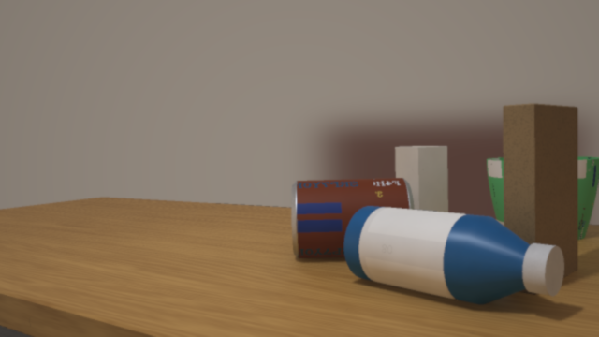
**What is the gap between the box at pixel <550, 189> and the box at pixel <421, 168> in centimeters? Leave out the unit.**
22.8

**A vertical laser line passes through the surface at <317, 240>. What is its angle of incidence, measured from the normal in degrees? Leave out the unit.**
67

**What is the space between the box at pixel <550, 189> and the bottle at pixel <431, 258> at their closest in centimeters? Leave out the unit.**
0.9

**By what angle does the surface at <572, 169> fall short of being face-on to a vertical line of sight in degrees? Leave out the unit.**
90

